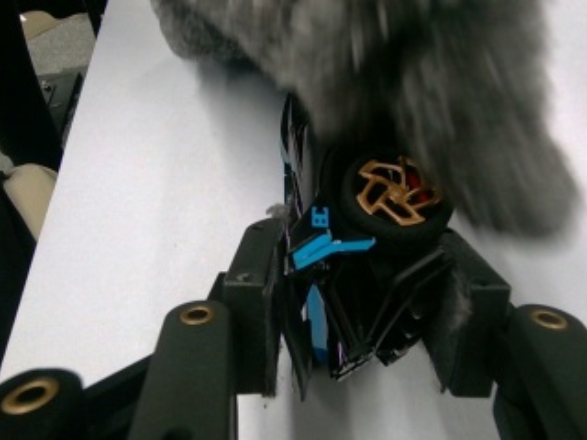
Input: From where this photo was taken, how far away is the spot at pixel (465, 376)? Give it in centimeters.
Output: 7.3 cm
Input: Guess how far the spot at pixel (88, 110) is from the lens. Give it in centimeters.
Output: 19.2 cm
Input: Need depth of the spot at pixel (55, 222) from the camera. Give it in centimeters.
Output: 15.6 cm
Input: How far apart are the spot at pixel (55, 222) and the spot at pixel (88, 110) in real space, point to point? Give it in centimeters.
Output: 6.4 cm
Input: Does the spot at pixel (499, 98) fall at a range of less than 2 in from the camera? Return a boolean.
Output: false
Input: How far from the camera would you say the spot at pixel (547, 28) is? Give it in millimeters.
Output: 207 mm
